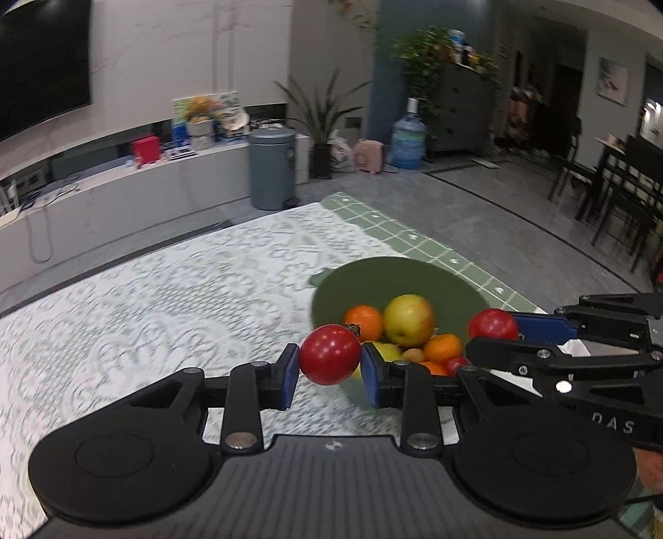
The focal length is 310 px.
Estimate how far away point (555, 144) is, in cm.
405.0
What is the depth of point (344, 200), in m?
0.706
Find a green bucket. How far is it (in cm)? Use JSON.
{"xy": [367, 281], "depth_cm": 37.2}
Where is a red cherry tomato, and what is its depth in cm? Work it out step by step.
Pixel: (330, 354)
Opposite edges: (307, 377), (352, 333)
Apparent size = √((352 − 307)² + (377 − 333)²) = 63 px
Real size ≈ 3.2 cm
Distance from the camera = focal length × real size ÷ apparent size = 310 × 3.2 ÷ 63 = 15.7 cm
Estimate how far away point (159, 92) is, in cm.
124.6
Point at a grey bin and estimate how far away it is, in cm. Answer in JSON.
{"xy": [272, 161], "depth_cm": 143.4}
